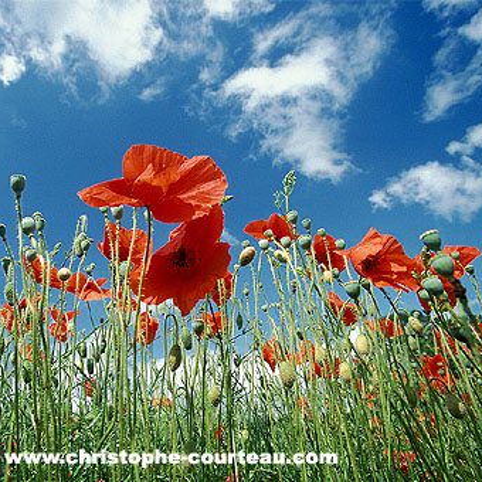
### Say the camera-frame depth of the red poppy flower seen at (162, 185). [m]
0.243 meters

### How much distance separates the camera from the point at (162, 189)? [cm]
24.4 centimeters

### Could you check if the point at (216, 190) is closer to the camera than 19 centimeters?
No

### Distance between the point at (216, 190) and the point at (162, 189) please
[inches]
1.1 inches

